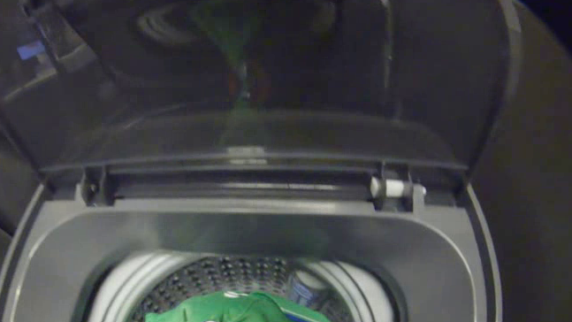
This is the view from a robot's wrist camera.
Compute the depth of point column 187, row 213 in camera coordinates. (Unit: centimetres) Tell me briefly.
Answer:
From where the picture was taken, point column 187, row 213 is about 17.8 centimetres away.
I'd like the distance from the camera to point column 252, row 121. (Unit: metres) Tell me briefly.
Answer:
The estimated depth of point column 252, row 121 from the camera is 0.189 metres.
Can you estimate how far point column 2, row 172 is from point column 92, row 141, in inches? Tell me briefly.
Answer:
The Euclidean distance from point column 92, row 141 to point column 2, row 172 measures 27.1 inches.
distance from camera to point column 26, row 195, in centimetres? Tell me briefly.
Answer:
The range from the camera to point column 26, row 195 is 58.6 centimetres.
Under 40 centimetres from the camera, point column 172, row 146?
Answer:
Yes
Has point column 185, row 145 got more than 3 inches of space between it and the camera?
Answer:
Yes
